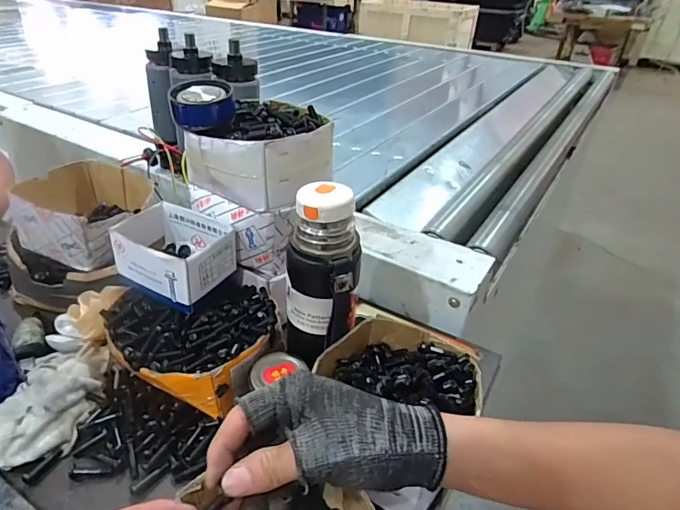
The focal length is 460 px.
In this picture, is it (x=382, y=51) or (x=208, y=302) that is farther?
(x=382, y=51)

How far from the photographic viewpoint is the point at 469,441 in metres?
0.293

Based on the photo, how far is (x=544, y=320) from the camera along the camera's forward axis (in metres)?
1.606

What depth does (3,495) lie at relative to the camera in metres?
0.382

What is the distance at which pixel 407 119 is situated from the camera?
1.212 m

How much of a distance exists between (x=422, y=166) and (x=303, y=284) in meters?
0.564

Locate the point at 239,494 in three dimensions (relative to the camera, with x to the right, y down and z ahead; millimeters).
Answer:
(-62, 147, 275)

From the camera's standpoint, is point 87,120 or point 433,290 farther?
point 87,120

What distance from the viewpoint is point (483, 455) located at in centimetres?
29.8

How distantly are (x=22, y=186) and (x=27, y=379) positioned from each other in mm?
286

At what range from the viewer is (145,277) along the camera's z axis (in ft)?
1.584

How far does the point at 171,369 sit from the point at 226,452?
0.189m

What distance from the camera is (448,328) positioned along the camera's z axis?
629 millimetres

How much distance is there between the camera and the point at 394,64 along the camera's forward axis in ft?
6.068

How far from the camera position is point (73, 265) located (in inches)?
22.21

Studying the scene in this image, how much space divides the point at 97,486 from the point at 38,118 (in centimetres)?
99.0

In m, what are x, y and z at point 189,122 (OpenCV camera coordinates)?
(-0.163, -0.144, 0.482)

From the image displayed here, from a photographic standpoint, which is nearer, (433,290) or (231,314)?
(231,314)

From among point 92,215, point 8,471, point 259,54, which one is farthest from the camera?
point 259,54

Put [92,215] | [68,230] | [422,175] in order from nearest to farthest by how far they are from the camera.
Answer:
1. [68,230]
2. [92,215]
3. [422,175]

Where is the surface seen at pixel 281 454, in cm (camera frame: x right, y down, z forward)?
(-3.7, 12.5, 28.5)

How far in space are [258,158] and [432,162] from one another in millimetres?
586

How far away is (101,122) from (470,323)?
1.388m
